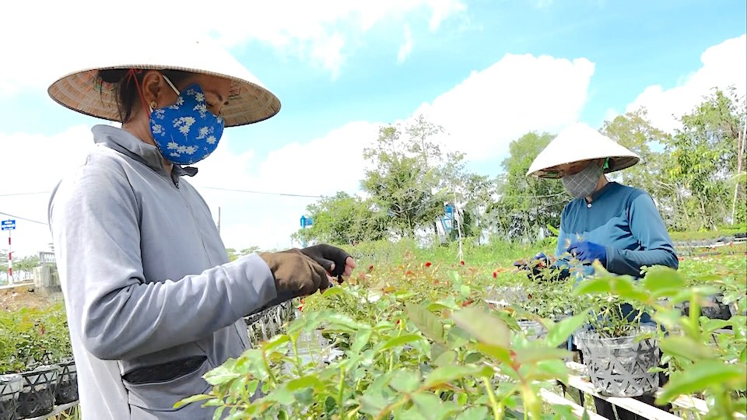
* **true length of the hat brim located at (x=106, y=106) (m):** 0.5
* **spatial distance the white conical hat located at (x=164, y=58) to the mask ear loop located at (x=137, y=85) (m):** 0.1
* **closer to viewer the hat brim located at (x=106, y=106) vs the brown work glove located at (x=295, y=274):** brown work glove
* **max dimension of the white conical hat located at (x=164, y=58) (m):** 0.4
